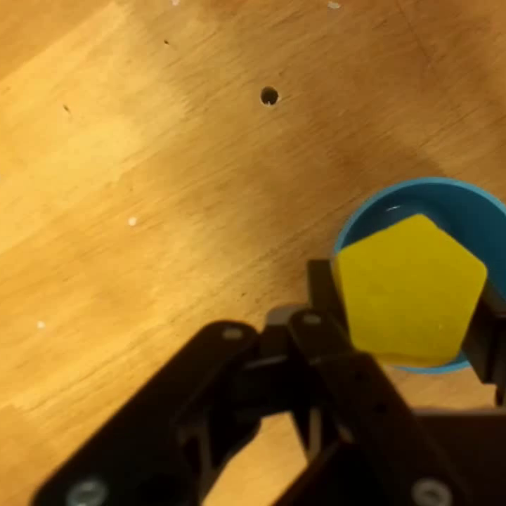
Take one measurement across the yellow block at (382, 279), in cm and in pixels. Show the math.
Actual size ≈ 4.0 cm
Opposite edges: (333, 261), (472, 313)
Size in pixels = √((472 − 333)² + (313 − 261)²) = 148 px
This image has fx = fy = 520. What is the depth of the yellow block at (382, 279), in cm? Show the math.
Distance = focal length × actual size / size in pixels = 520 × 4.0 / 148 = 14.1 cm
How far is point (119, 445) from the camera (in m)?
0.08
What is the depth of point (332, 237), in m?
0.29
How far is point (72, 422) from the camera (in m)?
0.32
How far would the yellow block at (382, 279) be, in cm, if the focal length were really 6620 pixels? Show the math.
Distance = focal length × actual size / size in pixels = 6620 × 4.0 / 148 = 178.9 cm
